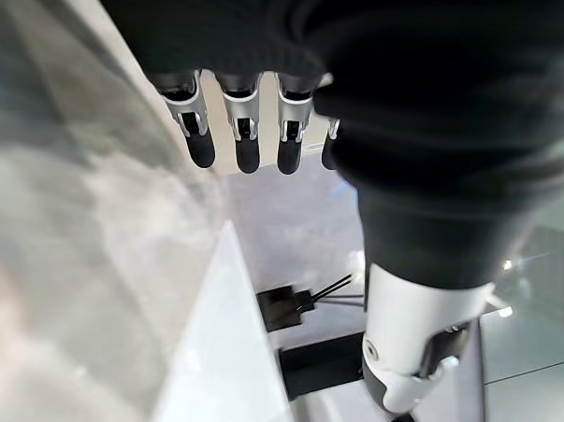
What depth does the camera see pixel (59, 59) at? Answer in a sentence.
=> The distance between the camera and pixel (59, 59) comes out to 8.1 cm.
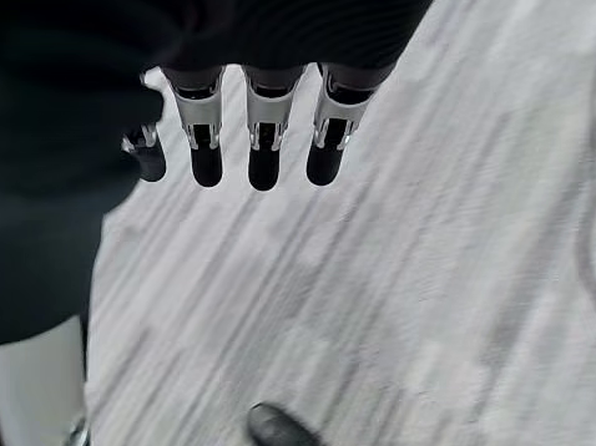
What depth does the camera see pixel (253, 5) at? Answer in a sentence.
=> The distance between the camera and pixel (253, 5) comes out to 7.9 cm.
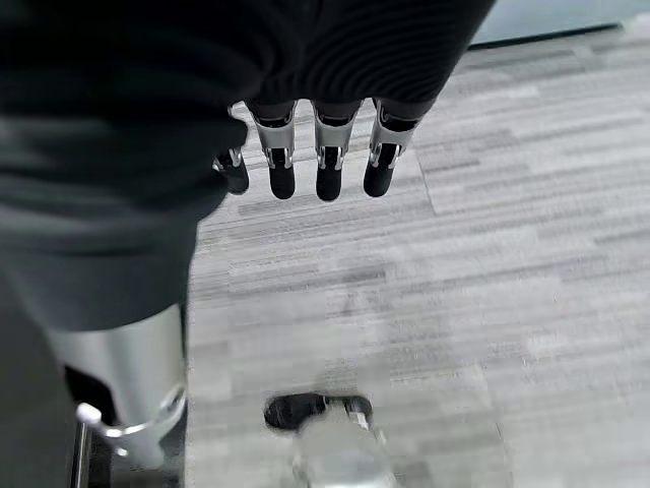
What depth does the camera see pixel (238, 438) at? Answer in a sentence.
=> The distance between the camera and pixel (238, 438) comes out to 57.0 cm.
